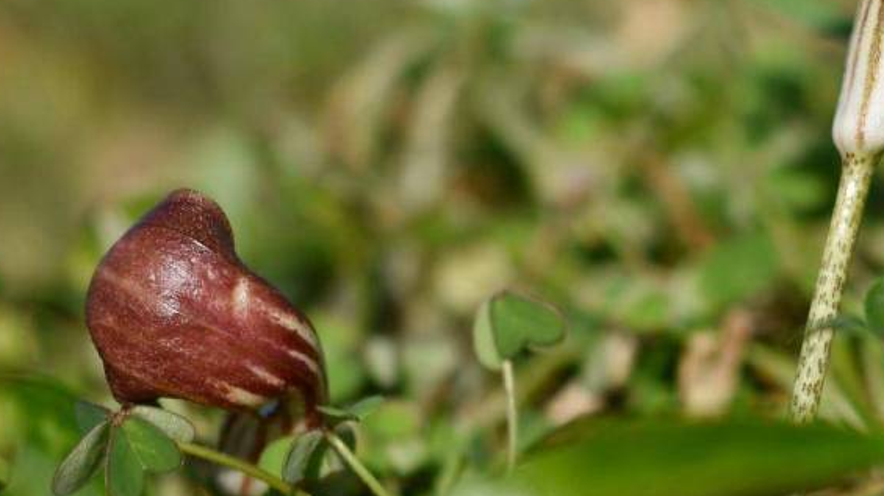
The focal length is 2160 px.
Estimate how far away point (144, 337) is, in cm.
27.8
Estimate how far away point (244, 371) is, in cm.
28.4
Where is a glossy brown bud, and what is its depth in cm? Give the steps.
Location: (197, 318)
Edges: (107, 252), (316, 406)
Size in pixels = √((316 - 107)² + (406 - 252)²) = 260 px
Physical size ≈ 3.4 cm
Distance = focal length · physical size / size in pixels = 2160 · 3.4 / 260 = 28.2 cm
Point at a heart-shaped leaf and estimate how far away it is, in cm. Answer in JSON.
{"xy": [640, 495], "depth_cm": 22.3}
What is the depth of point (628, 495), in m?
0.22
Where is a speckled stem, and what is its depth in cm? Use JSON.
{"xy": [812, 384], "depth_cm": 27.7}
